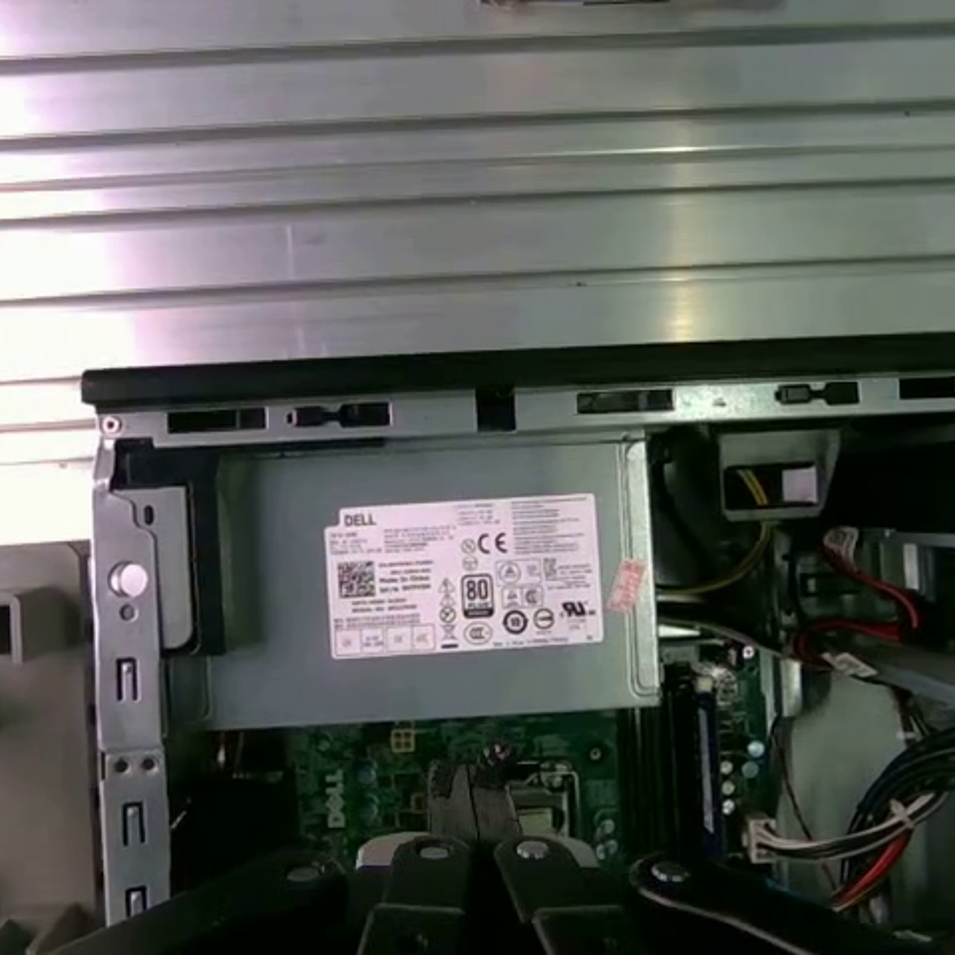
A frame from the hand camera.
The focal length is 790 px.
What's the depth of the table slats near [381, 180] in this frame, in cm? It's roughly 38.6 centimeters from the lens.
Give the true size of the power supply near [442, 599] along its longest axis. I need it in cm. Somewhere around 11.4 centimeters.
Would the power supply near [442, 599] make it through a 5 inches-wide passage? Yes.
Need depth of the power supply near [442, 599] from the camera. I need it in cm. The power supply near [442, 599] sits about 22.4 centimeters away.
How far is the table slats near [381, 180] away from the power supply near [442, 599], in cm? 24.5 centimeters or so.
